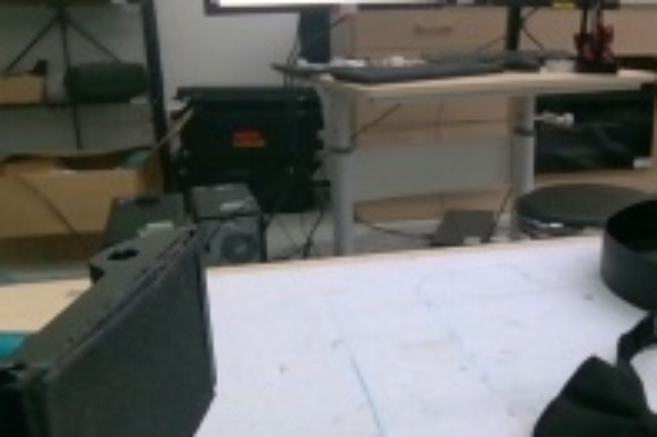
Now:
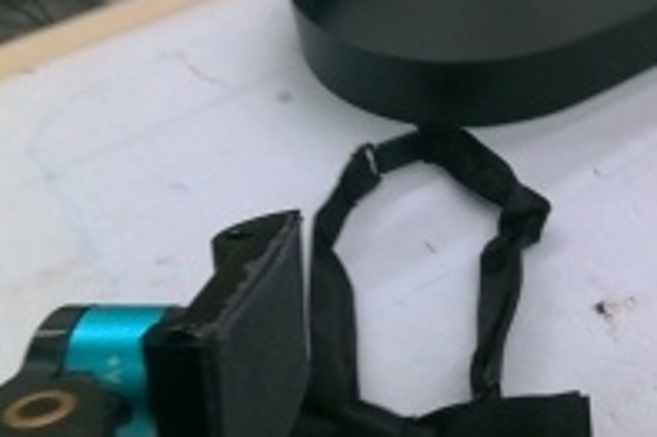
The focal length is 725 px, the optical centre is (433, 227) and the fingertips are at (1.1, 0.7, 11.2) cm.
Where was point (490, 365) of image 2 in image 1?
out of view
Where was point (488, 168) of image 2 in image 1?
out of view
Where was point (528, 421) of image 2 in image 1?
out of view
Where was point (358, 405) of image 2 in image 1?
[652, 415]
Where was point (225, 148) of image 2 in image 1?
[546, 312]
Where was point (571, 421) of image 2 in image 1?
out of view
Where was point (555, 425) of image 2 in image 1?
out of view
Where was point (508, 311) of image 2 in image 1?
out of view
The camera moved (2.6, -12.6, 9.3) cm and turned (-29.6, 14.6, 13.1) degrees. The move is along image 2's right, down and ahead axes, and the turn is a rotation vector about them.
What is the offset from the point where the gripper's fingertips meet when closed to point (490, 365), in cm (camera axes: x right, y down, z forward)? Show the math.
Match in image 1: out of view, so can't triangulate
Estimated depth ≈ 19.4 cm
Right of the camera = (x − centre x) × depth ÷ focal length = (490 − 433) × 19.4 ÷ 725 = 1.5 cm
Down from the camera = (y − centre y) × depth ÷ focal length = (365 − 227) × 19.4 ÷ 725 = 3.7 cm
From the fingertips = (right, down, depth) − fingertips = (1.5, 3.7, 19.4) − (1.1, 0.7, 11.2) = (0.4, 3.0, 8.2) cm
Would closing now pinch that exact spot? no
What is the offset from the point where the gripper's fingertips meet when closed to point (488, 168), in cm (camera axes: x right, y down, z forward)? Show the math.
Match in image 1: out of view, so can't triangulate
Estimated depth ≈ 24.1 cm
Right of the camera = (x − centre x) × depth ÷ focal length = (488 − 433) × 24.1 ÷ 725 = 1.8 cm
Down from the camera = (y − centre y) × depth ÷ focal length = (168 − 227) × 24.1 ÷ 725 = -2.0 cm
From the fingertips = (right, down, depth) − fingertips = (1.8, -2.0, 24.1) − (1.1, 0.7, 11.2) = (0.7, -2.7, 12.9) cm
Would closing now pinch that exact spot? no
